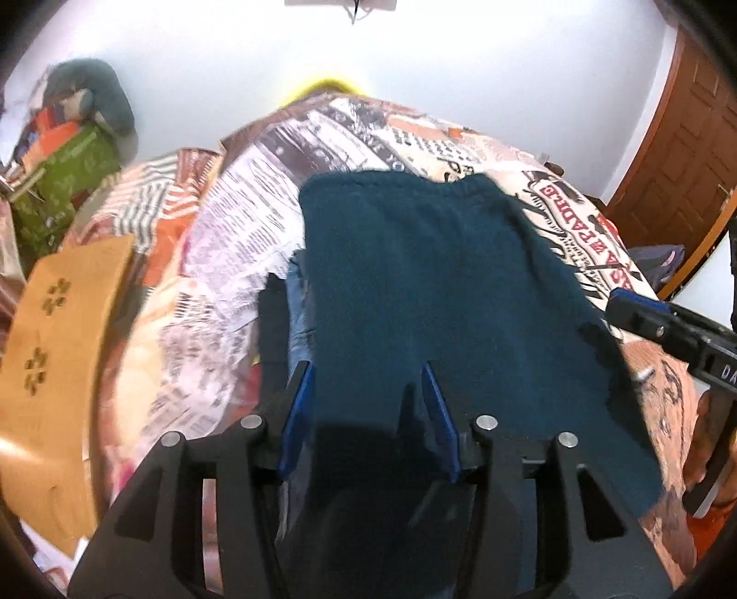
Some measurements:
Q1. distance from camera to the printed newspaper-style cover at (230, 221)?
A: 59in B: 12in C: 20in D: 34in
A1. B

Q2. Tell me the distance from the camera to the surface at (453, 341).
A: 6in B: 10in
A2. A

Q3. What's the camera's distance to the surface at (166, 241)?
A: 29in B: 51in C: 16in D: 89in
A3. C

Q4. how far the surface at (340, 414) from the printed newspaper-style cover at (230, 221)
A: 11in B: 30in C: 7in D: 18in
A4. A

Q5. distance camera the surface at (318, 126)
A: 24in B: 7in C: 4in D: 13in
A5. D

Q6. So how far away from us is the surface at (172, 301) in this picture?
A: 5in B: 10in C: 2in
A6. B

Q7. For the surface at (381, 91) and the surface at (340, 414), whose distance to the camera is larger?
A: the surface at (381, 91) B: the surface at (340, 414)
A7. A

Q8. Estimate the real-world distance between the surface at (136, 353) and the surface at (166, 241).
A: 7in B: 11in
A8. B

